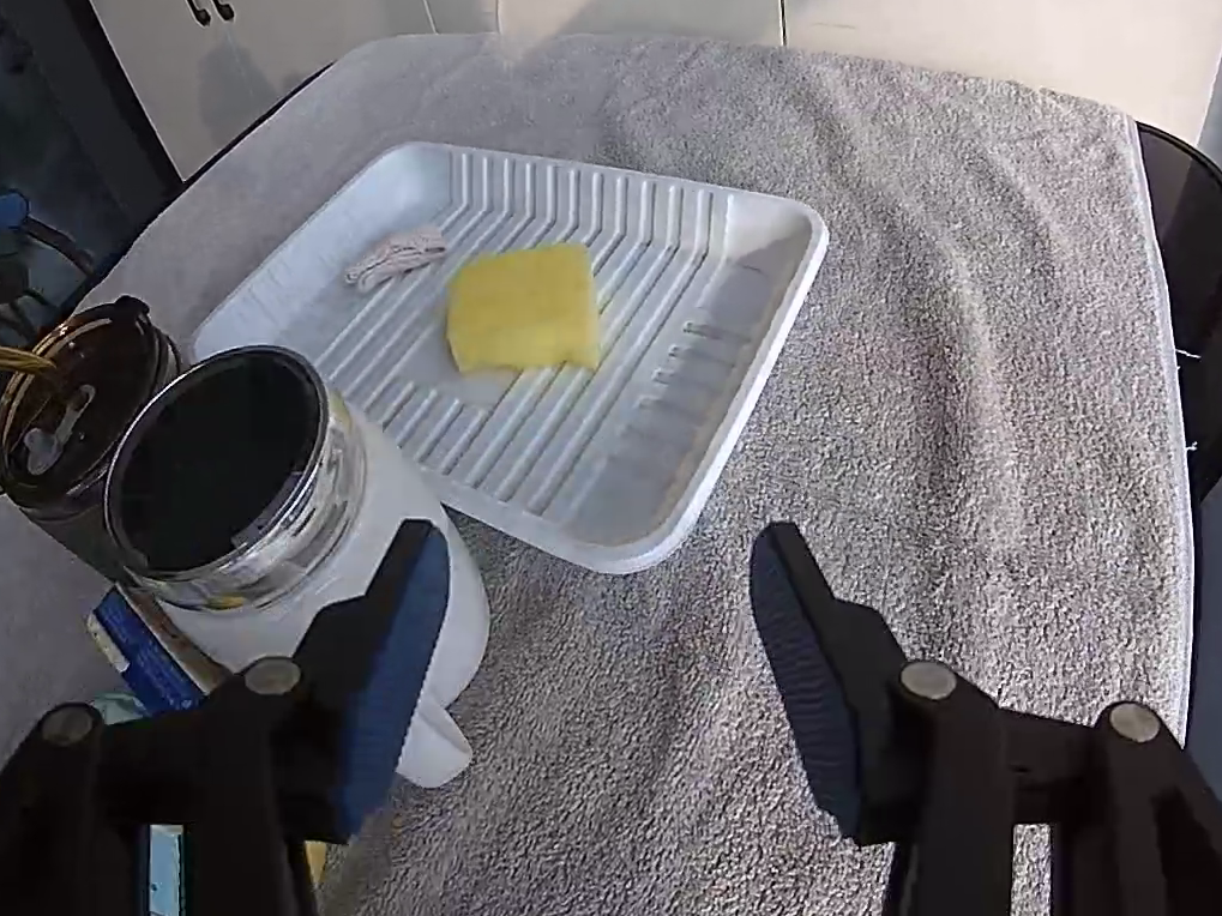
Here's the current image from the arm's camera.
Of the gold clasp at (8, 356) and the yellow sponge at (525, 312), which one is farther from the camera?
yellow sponge
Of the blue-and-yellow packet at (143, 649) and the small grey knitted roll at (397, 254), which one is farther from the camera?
small grey knitted roll
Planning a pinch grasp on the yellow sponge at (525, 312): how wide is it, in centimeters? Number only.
7.1
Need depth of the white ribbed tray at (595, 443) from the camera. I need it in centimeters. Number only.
29.5
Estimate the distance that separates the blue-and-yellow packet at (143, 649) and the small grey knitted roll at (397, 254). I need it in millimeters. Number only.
242
